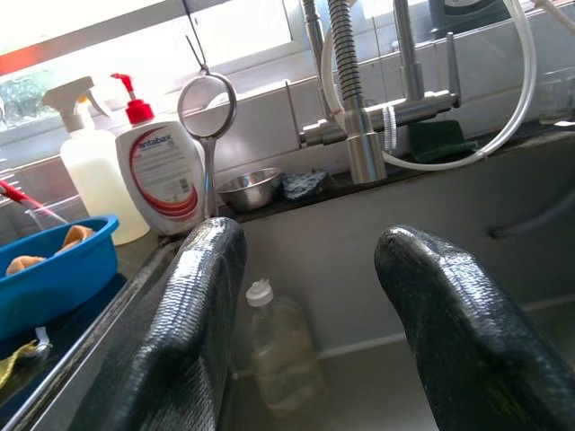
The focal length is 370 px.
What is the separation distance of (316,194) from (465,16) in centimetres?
29.8

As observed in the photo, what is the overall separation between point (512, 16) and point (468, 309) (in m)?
0.47

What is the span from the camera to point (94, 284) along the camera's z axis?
0.31 meters

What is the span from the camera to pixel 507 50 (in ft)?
1.41

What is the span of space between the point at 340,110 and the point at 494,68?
0.21m

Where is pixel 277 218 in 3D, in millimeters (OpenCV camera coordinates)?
(-19, 6, 427)

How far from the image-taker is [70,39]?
445 millimetres

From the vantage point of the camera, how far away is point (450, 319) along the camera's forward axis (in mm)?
65

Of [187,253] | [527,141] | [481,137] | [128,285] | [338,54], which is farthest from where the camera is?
[481,137]

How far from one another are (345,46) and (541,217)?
0.35 meters

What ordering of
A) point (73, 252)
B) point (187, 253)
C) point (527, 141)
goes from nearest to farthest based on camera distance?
point (187, 253), point (73, 252), point (527, 141)

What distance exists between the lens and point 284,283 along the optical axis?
45.6 cm

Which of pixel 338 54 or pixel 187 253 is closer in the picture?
pixel 187 253

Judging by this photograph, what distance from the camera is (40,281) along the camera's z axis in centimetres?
27.3

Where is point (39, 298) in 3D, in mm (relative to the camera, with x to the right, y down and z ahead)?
(-198, 66, 277)

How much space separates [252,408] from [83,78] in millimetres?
443

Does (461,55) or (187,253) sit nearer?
(187,253)

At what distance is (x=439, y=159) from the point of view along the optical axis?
407 mm

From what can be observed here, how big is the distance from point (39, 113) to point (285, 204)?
14.60 inches

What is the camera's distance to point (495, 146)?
0.39m

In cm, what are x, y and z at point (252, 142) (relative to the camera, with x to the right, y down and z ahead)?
(-5.2, -9.0, 45.4)

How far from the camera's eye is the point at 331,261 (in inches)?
17.63

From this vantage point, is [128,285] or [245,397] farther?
[245,397]
